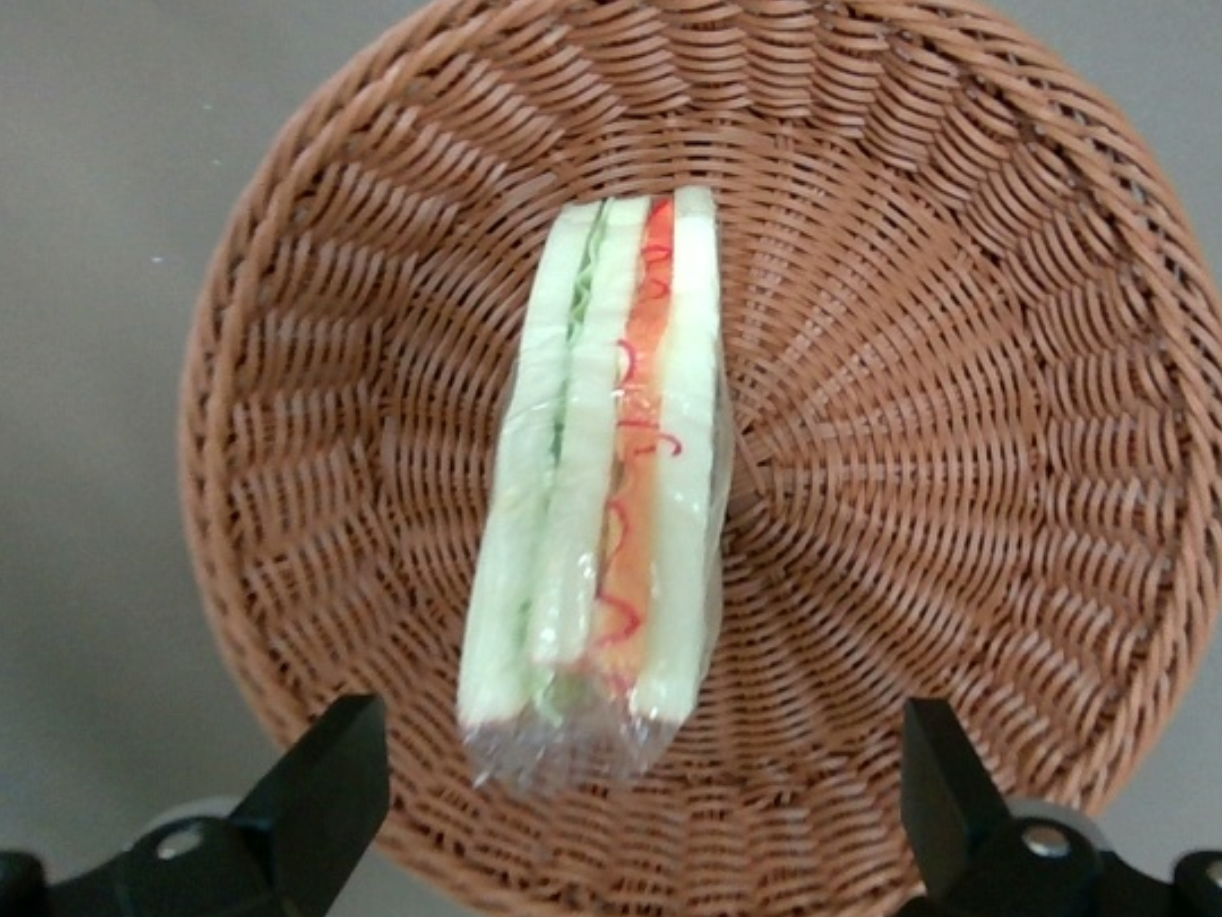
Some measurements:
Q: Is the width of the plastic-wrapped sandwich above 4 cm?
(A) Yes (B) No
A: A
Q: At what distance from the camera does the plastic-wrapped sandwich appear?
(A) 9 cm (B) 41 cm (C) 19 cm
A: C
